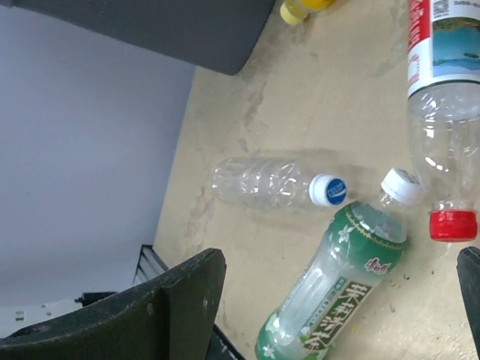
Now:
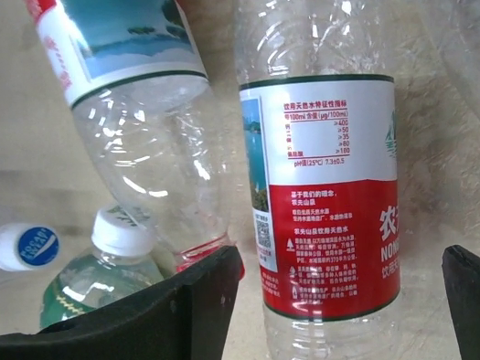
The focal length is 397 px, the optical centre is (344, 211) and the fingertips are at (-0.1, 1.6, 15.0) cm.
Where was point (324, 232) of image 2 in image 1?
out of view
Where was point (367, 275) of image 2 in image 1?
out of view
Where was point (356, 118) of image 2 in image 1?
out of view
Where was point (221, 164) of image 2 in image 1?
out of view
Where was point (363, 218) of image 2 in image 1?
out of view
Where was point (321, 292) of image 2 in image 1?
out of view
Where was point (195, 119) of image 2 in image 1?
[478, 127]
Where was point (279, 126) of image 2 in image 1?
out of view
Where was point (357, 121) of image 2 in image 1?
out of view
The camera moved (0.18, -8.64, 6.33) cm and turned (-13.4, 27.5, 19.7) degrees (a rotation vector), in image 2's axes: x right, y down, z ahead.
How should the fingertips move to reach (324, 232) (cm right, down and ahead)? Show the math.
In image 1: out of view, so can't triangulate
Depth: about 14.4 cm
Right of the camera = (x - centre x) * depth / focal length = (324 - 344) * 14.4 / 397 = -0.7 cm
Down from the camera = (y - centre y) * depth / focal length = (232 - 211) * 14.4 / 397 = 0.8 cm
Offset = (right, down, depth) - fingertips = (-0.7, 0.8, 14.4) - (-0.1, 1.6, 15.0) = (-0.6, -0.8, -0.6) cm
Would closing now pinch that exact spot? yes
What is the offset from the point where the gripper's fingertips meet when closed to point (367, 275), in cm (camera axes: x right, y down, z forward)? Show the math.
In image 1: out of view, so can't triangulate
Depth: about 15.2 cm
Right of the camera = (x - centre x) * depth / focal length = (367 - 344) * 15.2 / 397 = 0.9 cm
Down from the camera = (y - centre y) * depth / focal length = (275 - 211) * 15.2 / 397 = 2.5 cm
Offset = (right, down, depth) - fingertips = (0.9, 2.5, 15.2) - (-0.1, 1.6, 15.0) = (1.0, 0.9, 0.2) cm
Would closing now pinch that exact spot? yes
